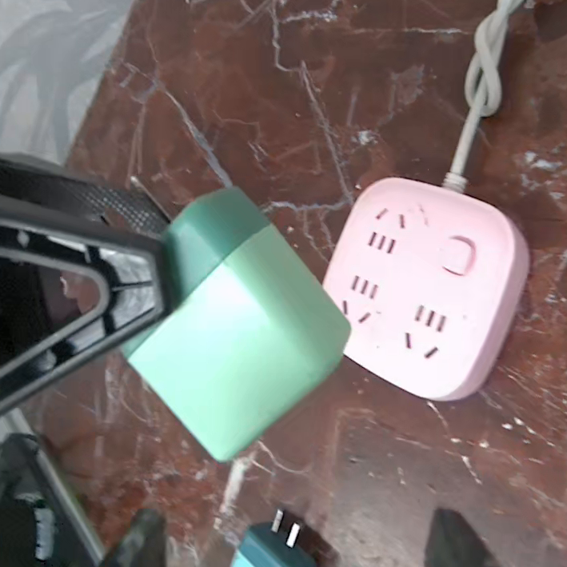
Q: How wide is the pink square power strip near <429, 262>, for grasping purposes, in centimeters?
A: approximately 10.0 centimeters
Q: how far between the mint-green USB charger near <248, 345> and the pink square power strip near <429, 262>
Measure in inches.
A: approximately 7.2 inches
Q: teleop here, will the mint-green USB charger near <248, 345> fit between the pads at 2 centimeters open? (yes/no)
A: no
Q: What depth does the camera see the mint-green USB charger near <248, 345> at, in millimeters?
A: approximately 114 millimeters
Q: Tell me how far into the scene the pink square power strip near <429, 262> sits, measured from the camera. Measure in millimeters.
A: approximately 279 millimeters
